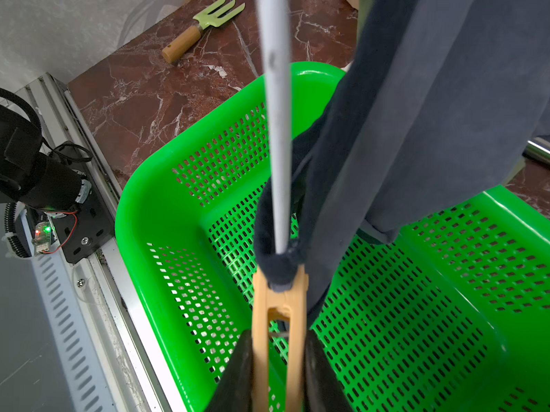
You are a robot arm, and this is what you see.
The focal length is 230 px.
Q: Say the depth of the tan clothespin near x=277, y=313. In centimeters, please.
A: 8.6 cm.
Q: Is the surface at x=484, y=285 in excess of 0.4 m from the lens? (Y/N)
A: N.
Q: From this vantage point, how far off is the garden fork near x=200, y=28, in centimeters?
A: 43.9 cm.
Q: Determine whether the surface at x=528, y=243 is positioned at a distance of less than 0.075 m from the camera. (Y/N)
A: N.
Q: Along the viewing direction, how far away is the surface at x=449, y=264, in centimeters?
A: 22.9 cm.
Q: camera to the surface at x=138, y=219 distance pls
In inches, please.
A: 8.7 in.
